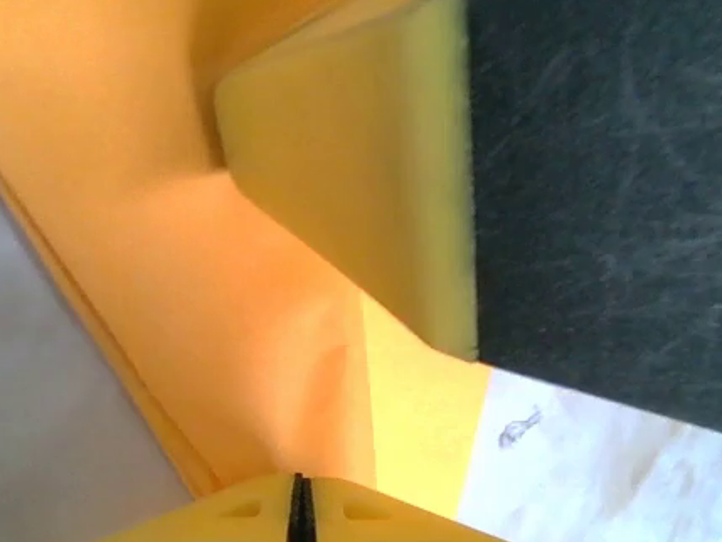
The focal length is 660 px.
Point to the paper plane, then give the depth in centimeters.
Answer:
[175,244], 8.5 centimeters

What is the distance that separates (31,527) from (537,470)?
110 millimetres

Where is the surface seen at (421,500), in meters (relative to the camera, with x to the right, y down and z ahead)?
(0.011, 0.043, 0.126)

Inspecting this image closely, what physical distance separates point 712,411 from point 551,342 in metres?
0.02

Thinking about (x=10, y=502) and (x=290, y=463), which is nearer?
(x=10, y=502)

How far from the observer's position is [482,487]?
13.9cm

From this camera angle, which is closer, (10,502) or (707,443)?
(10,502)

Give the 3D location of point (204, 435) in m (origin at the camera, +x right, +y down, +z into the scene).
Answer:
(-0.022, 0.023, 0.092)

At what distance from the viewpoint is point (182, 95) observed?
8.1 cm

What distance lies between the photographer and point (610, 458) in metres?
0.17

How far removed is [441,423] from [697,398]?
66 millimetres

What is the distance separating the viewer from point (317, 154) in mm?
67

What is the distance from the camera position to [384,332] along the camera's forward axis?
0.11 metres

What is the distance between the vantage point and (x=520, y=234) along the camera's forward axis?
0.192 ft

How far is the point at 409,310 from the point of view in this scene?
0.07 m

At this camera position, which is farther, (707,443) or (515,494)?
(707,443)

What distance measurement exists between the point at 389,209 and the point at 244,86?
24 millimetres

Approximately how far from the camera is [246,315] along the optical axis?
94mm
